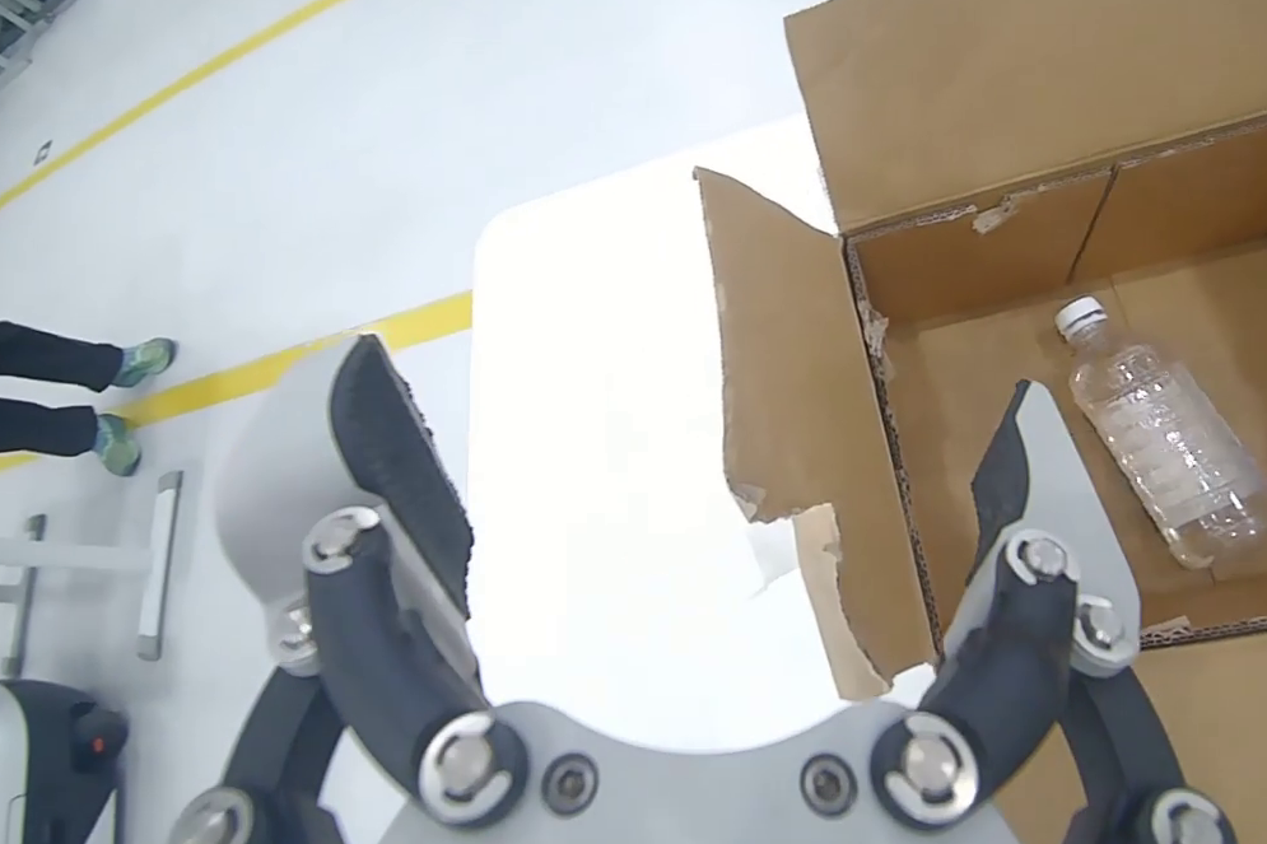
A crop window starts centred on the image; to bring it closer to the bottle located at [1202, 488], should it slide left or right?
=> right
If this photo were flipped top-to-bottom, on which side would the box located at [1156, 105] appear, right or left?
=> right
